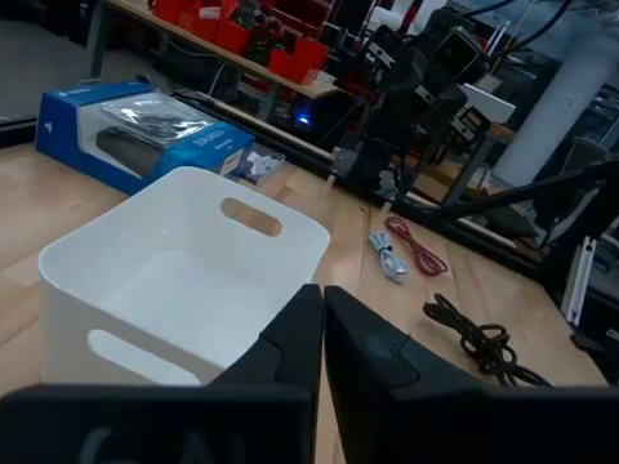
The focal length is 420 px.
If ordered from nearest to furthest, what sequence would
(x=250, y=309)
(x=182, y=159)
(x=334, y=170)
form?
(x=250, y=309) < (x=182, y=159) < (x=334, y=170)

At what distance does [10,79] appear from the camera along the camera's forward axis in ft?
8.795

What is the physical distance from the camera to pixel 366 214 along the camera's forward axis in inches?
27.04

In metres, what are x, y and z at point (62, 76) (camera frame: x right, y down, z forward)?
(-1.892, -1.190, 3.093)

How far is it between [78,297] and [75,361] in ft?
0.138

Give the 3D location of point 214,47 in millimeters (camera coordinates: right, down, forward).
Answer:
(-508, -988, 2207)

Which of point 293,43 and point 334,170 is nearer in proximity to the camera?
point 334,170

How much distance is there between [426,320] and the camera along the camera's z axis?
470 mm

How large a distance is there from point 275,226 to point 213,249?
0.443ft

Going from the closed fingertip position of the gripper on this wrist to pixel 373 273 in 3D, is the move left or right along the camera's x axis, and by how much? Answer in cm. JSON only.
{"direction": "right", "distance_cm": 7.2}

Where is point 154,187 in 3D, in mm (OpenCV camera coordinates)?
(-113, -32, 299)

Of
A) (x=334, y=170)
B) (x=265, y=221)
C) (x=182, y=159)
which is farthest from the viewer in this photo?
(x=334, y=170)

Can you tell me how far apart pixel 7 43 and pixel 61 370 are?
13.353ft

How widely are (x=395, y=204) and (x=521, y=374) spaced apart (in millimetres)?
380

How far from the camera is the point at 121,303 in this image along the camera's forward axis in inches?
11.67

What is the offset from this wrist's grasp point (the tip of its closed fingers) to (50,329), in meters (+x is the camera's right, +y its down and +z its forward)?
(-0.129, 0.027, 0.083)

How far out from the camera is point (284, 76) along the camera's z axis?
87.62 inches

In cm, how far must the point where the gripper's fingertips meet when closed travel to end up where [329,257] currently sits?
39.3

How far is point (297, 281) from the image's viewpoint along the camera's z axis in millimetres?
358

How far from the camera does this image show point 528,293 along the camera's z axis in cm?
68.4

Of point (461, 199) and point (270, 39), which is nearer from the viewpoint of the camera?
point (461, 199)

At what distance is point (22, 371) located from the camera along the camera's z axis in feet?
0.746

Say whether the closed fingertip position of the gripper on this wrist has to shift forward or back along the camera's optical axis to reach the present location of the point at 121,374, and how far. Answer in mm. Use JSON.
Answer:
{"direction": "forward", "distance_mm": 92}

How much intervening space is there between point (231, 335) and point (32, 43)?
421.5 cm

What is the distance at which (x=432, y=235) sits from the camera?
0.734 meters

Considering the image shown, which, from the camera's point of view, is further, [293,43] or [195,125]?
[293,43]

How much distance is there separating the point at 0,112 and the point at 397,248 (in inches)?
103.11
